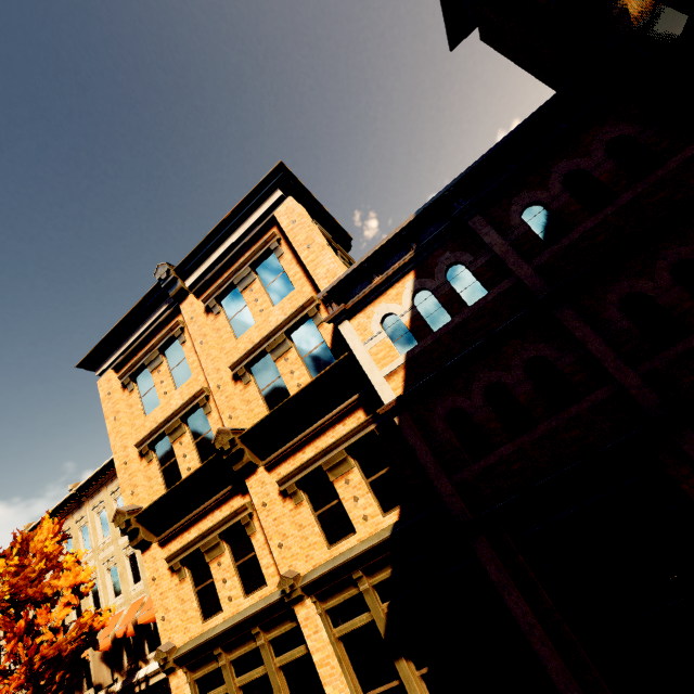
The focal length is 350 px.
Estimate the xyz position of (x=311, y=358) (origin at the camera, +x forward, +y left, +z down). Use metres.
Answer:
(10.46, 1.06, 0.34)

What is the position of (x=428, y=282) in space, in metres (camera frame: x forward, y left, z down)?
(8.41, -1.99, -1.56)

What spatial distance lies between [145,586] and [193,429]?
1081 centimetres

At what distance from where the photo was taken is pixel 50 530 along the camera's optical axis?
13.0 metres

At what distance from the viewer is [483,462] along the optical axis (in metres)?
7.11

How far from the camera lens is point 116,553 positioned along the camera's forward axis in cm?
1798

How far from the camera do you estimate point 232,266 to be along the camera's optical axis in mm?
12570

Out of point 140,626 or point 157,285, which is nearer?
point 157,285

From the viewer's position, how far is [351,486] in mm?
9031

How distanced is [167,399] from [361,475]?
25.9ft

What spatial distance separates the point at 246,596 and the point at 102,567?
1410cm

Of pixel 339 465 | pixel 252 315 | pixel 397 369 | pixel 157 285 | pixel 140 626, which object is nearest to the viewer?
pixel 397 369

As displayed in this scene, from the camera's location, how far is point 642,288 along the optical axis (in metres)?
6.53

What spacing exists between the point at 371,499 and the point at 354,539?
1.11 metres

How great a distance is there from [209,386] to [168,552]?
5.52 m

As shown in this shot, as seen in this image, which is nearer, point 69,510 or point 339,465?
point 339,465

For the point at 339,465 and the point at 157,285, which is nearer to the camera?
the point at 339,465

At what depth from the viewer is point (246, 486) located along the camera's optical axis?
1049 centimetres

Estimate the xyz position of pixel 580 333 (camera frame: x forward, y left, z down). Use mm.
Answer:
(6715, -4522, -262)

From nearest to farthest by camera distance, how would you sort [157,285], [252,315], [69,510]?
[252,315] < [157,285] < [69,510]

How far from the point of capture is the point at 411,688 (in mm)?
7441

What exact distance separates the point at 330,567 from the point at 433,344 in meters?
5.92

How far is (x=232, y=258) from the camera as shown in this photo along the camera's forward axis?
41.2ft
